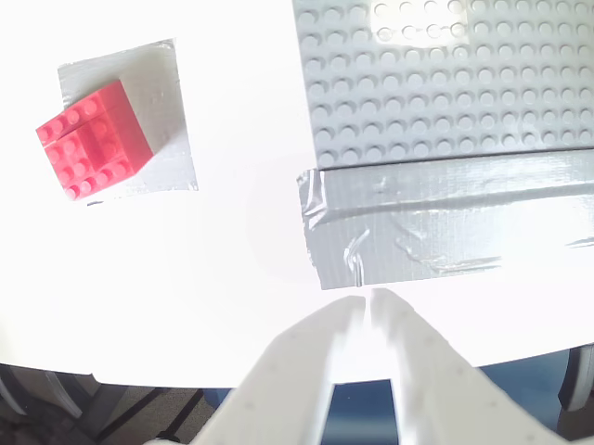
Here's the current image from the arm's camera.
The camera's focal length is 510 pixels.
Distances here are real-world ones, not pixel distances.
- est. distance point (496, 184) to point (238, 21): 11 centimeters
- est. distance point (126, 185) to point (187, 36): 7 centimeters
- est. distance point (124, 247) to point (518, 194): 16 centimeters
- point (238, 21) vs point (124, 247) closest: point (238, 21)
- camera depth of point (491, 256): 19 centimeters
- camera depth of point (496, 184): 17 centimeters
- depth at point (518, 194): 18 centimeters
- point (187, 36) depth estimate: 17 centimeters
